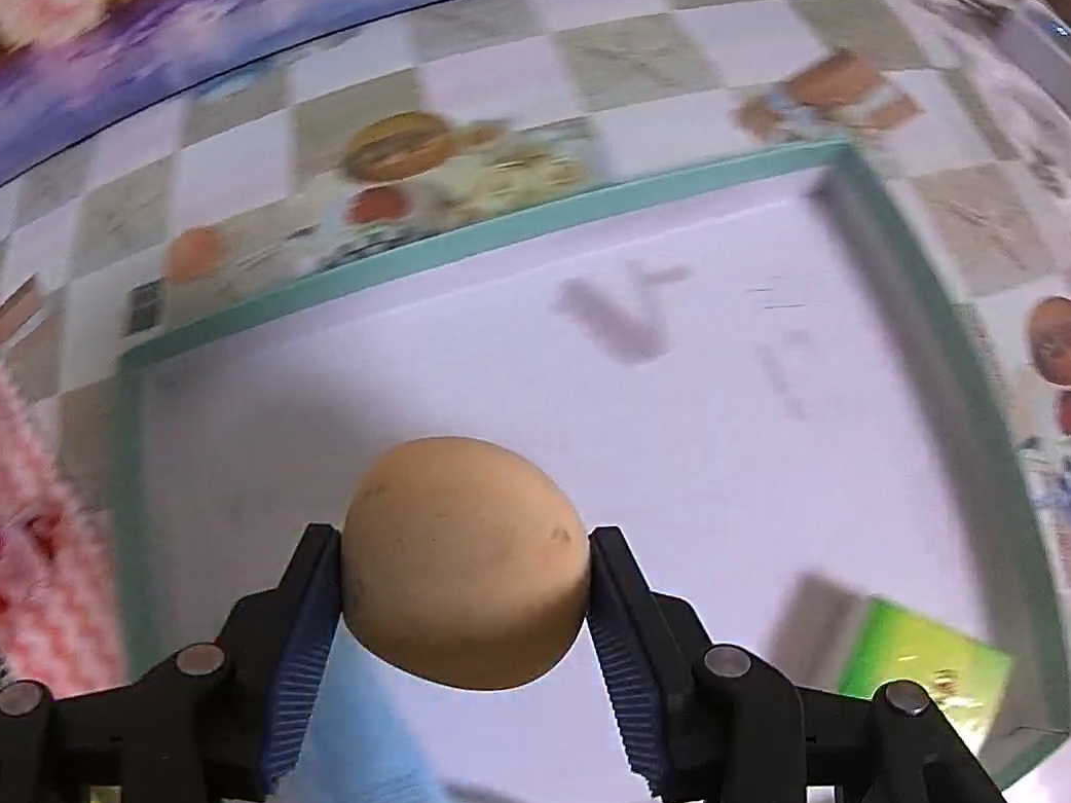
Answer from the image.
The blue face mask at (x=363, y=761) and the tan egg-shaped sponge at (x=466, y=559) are 10 centimeters apart.
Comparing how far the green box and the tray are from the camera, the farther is the tray.
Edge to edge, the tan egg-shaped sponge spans 4 centimeters.
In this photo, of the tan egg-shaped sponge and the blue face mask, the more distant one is the blue face mask.
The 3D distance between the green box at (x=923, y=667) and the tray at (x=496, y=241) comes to 20 centimeters.
